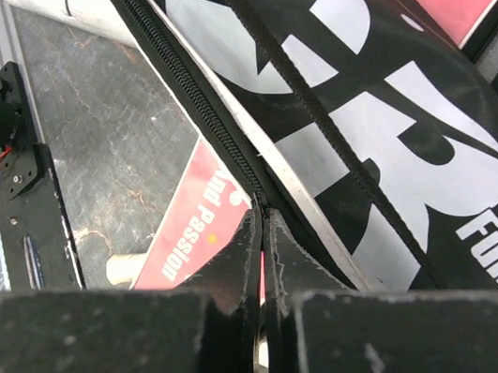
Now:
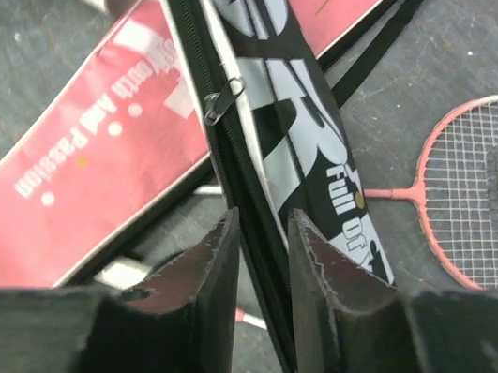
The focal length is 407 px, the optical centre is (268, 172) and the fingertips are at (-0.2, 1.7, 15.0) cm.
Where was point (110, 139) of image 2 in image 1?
[232, 209]
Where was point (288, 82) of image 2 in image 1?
[378, 120]
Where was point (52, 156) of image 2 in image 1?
[187, 237]
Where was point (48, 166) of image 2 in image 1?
[185, 247]
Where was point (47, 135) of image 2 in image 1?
[180, 216]
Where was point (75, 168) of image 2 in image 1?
[207, 245]
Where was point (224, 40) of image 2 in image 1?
[257, 131]
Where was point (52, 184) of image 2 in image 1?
[191, 264]
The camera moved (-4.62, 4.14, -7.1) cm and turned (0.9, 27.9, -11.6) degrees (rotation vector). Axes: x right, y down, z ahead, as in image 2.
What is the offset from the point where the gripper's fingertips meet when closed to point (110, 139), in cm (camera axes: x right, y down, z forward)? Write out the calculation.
Same point in image 1: (232, 209)
Lens distortion: small
With the camera's turn undone = (232, 209) rotated by (-0.9, -27.9, 11.6) degrees = (-4, 191)
Parallax in x = -4 - 110 = -114 px
Pixels from centre = -4 - 268 = -272 px
Depth = (focal length * move right - pixels from centre * move ahead) / parallax = (407 * (-4.62) - (-272) * (-7.1)) / (-114) = (-1880.34 - 1931.2) / (-114) = -3811.54 / (-114) = 33.4 cm
Right of the camera = (x - centre x) * depth / focal length = (110 - 268) * 33.4 / 407 = -13.0 cm
Down from the camera = (y - centre y) * depth / focal length = (139 - 172) * 33.4 / 407 = -2.7 cm
Offset = (right, down, depth) - fingertips = (-13.0, -2.7, 33.4) - (-0.2, 1.7, 15.0) = (-12.8, -4.4, 18.4) cm
Between the fingers? no
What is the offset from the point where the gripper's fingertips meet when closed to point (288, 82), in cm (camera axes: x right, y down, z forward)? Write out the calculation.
Same point in image 1: (378, 120)
Lens distortion: small
With the camera's turn undone = (378, 120) rotated by (-0.9, -27.9, 11.6) degrees = (185, 130)
Parallax in x = 185 - 288 = -103 px
Pixels from centre = 185 - 268 = -83 px
Depth = (focal length * move right - pixels from centre * move ahead) / parallax = (407 * (-4.62) - (-83) * (-7.1)) / (-103) = (-1880.34 - 589.3) / (-103) = -2469.64 / (-103) = 24.0 cm
Right of the camera = (x - centre x) * depth / focal length = (288 - 268) * 24.0 / 407 = 1.2 cm
Down from the camera = (y - centre y) * depth / focal length = (82 - 172) * 24.0 / 407 = -5.3 cm
Offset = (right, down, depth) - fingertips = (1.2, -5.3, 24.0) - (-0.2, 1.7, 15.0) = (1.4, -7.0, 9.0) cm
Between the fingers? no
